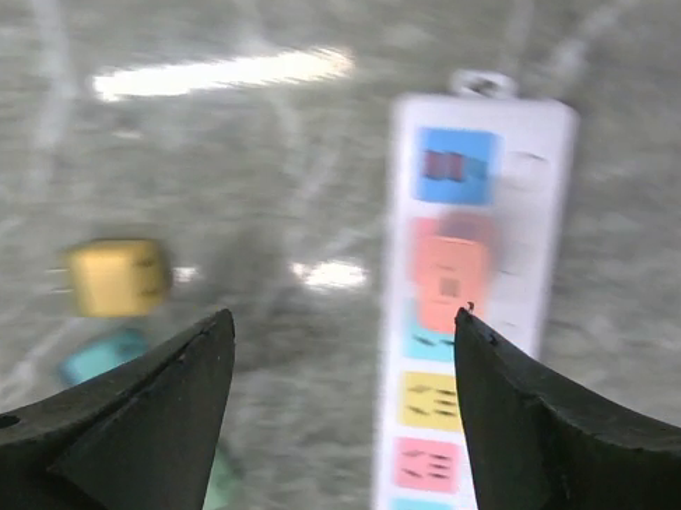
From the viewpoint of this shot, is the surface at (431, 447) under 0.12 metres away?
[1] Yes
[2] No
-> [2] No
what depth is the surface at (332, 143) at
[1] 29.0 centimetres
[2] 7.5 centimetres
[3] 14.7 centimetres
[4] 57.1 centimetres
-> [1] 29.0 centimetres
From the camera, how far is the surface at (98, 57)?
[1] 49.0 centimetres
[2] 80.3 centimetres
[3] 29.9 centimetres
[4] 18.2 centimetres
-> [3] 29.9 centimetres
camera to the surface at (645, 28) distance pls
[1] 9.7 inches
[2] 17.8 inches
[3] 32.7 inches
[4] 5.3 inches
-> [1] 9.7 inches
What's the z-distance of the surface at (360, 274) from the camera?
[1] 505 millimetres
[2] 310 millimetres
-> [2] 310 millimetres
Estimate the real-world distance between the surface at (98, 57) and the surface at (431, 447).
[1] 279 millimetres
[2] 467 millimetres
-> [1] 279 millimetres
